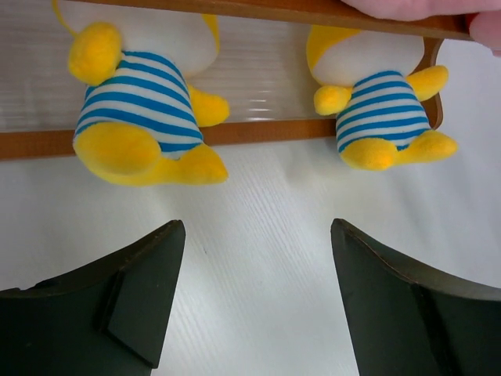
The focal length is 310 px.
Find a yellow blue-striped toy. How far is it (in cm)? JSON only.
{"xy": [362, 70], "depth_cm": 28.3}
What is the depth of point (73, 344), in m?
0.06
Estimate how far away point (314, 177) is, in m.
0.34
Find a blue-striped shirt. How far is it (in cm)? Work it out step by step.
Location: (146, 95)
Edge pixels: (87, 89), (192, 113)
Size in the image = √((192 − 87)² + (113 − 89)²) = 108 px
True size ≈ 6.8 cm
Distance = focal length × true size ÷ size in the image = 310 × 6.8 ÷ 108 = 19.5 cm
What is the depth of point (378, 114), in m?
0.28
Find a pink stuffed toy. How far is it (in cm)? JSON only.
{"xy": [482, 13], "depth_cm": 19.4}
